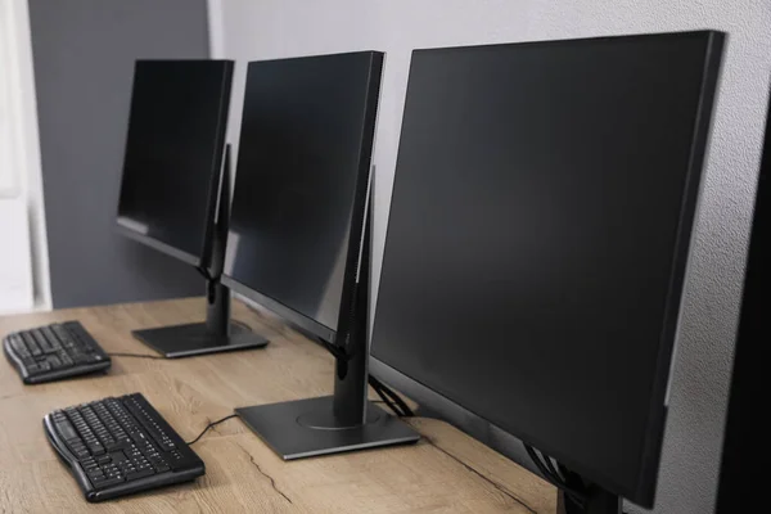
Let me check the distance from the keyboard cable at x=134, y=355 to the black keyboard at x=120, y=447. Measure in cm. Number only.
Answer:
51.6
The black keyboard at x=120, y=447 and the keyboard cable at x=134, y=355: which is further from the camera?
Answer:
keyboard cable
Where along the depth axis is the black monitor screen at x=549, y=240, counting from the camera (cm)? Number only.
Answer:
128.8
